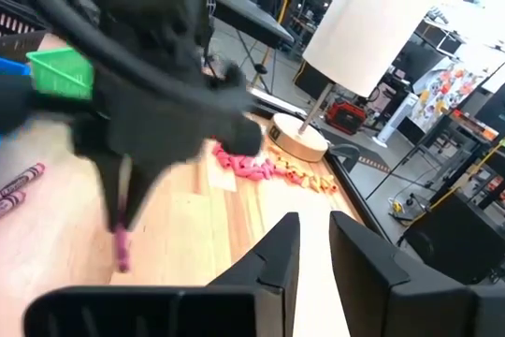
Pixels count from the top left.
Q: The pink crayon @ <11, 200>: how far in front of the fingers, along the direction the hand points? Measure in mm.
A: The pink crayon @ <11, 200> is 125 mm ahead.
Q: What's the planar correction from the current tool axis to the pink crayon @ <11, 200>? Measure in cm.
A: Move 23.8 cm left and 5.4 cm down.
